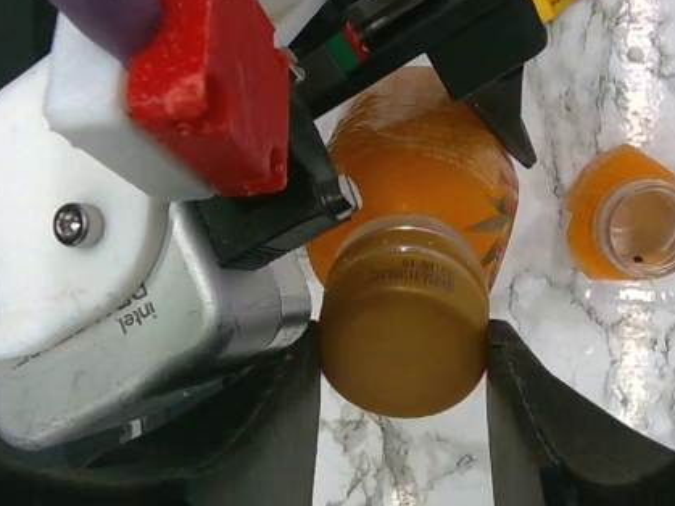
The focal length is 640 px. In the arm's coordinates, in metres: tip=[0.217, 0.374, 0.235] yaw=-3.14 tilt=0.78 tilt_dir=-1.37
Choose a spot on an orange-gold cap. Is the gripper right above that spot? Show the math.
Orange-gold cap: at (405, 311)
Going straight down, the gripper lands at: (407, 335)
Error right in the image ≈ 0.003 m
Error up in the image ≈ 0.008 m
Image right, in the arm's axes = (cos(yaw), sin(yaw)) = (cos(-3.14), sin(-3.14)) = (-1.000, -0.002)
Image up, in the arm's axes = (-sin(yaw), cos(yaw)) = (0.002, -1.000)
Move = error right × image right + error up × image up = 0.003 × (-1.000, -0.002) + 0.008 × (0.002, -1.000) = (-0.003, -0.008) m
New position = tip + move = (0.217, 0.374) + (-0.003, -0.008) = (0.214, 0.366) m
Length of the move = √((-0.003)² + (-0.008)²) = 0.009 m
Lined up (within 0.02 m)? 0.009 < 0.02, so yes
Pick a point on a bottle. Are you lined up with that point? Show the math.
Bottle: at (638, 224)
Going straight down, the gripper lands at: (407, 335)
Error right in the image ≈ 0.065 m
Error up in the image ≈ 0.018 m
Image right, in the arm's axes = (cos(yaw), sin(yaw)) = (cos(-3.14), sin(-3.14)) = (-1.000, -0.002)
Image up, in the arm's axes = (-sin(yaw), cos(yaw)) = (0.002, -1.000)
Move = error right × image right + error up × image up = 0.065 × (-1.000, -0.002) + 0.018 × (0.002, -1.000) = (-0.065, -0.018) m
New position = tip + move = (0.217, 0.374) + (-0.065, -0.018) = (0.152, 0.356) m
Length of the move = √((-0.065)² + (-0.018)²) = 0.067 m
Lined up (within 0.02 m)? 0.067 ≥ 0.02, so no
